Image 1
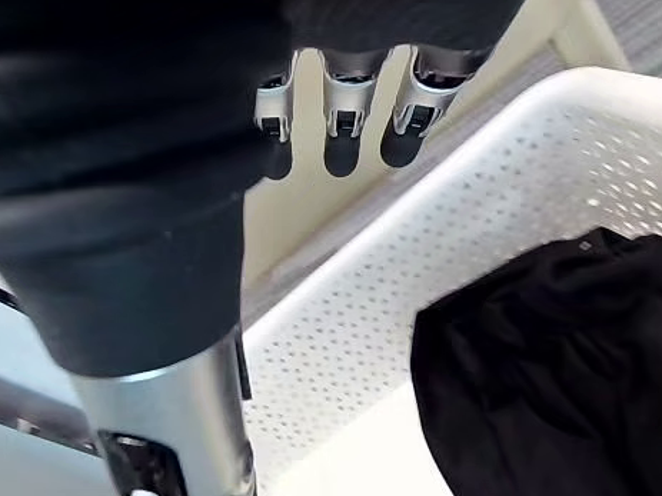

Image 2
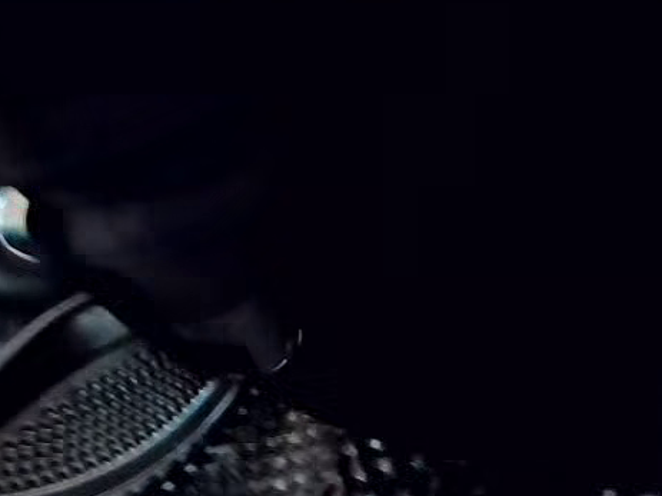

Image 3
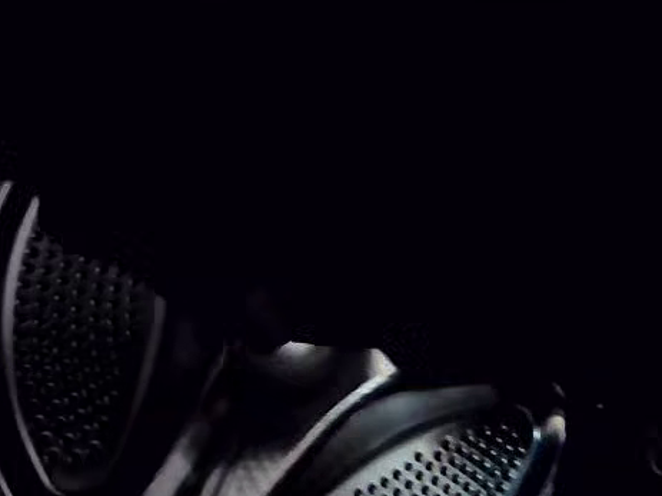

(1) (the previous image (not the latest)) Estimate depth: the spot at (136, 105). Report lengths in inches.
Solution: 2.3
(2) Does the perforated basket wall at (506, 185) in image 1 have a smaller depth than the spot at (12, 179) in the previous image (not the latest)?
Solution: no
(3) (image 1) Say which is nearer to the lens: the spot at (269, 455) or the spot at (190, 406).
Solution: spot at (190, 406)
